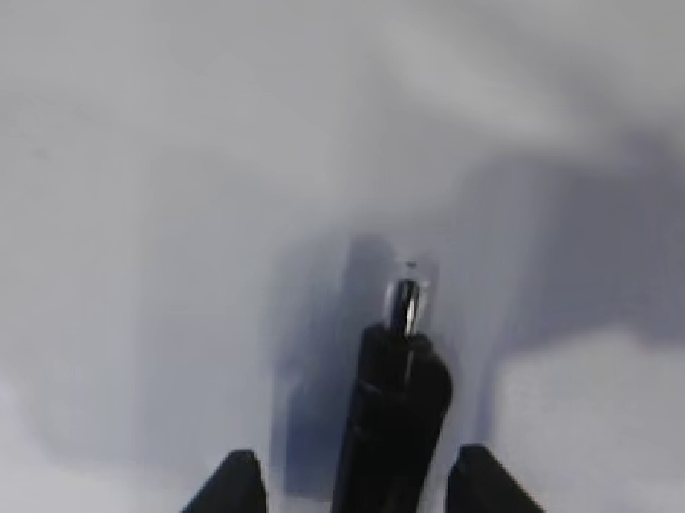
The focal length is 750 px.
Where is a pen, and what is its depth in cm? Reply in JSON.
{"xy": [402, 387], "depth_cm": 11.9}
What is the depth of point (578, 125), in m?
0.12
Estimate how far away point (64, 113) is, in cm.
11.7
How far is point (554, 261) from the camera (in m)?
0.12
